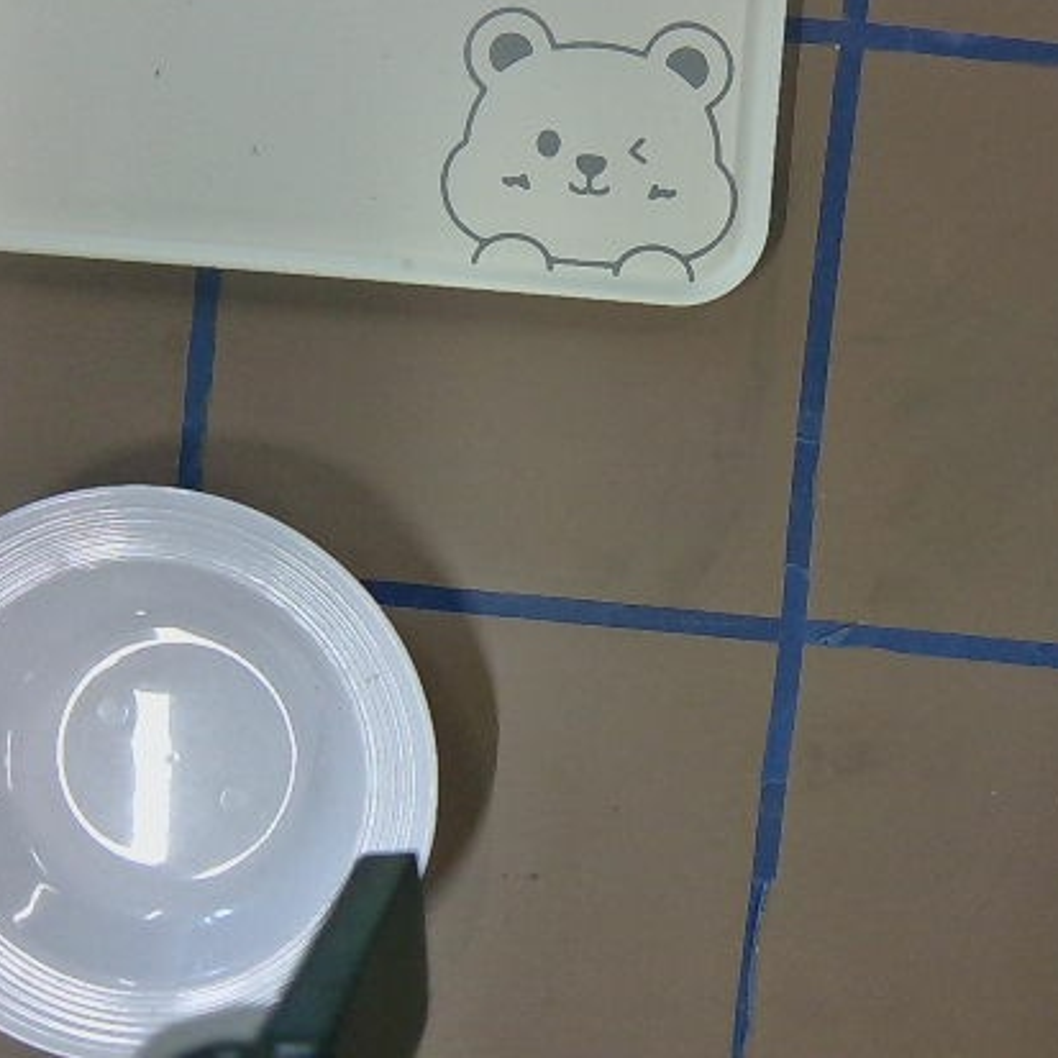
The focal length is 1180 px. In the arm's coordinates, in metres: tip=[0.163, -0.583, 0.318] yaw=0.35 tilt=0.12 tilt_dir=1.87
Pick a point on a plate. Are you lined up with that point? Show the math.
Plate: at (147, 713)
Going straight down, the gripper lands at: (719, 605)
Offset right in the image ~ -0.228 m
Offset up in the image ~ -0.038 m
Image right, in the arm's axes = (cos(yaw), sin(yaw)) = (cos(0.35), sin(0.35)) = (0.939, 0.343)
Image up, in the arm's axes = (-sin(yaw), cos(yaw)) = (-0.343, 0.939)
Move = offset right * image right + offset up * image up = -0.228 * (0.939, 0.343) + (-0.038) * (-0.343, 0.939) = (-0.201, -0.114) m
New position = tip + move = (0.163, -0.583) + (-0.201, -0.114) = (-0.038, -0.697) m
Length of the move = sqrt((-0.201)**2 + (-0.114)**2) = 0.231 m
Lined up (within 0.02 m)? 0.231 >= 0.02, so no
